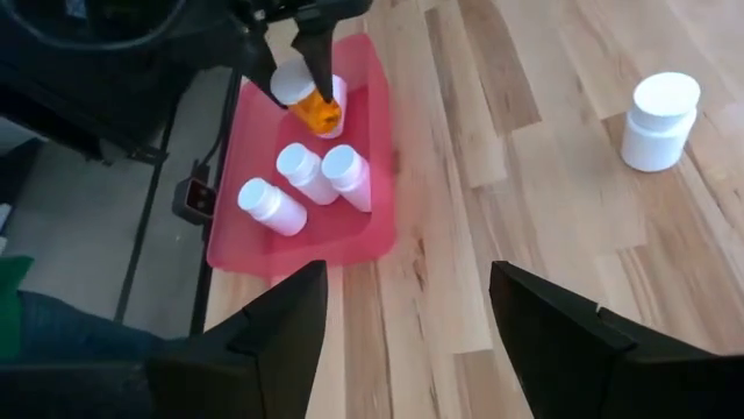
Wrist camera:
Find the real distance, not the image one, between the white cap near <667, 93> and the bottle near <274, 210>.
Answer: ~335 mm
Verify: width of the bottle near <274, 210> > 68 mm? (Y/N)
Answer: N
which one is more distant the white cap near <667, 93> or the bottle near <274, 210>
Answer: The farther one is the bottle.
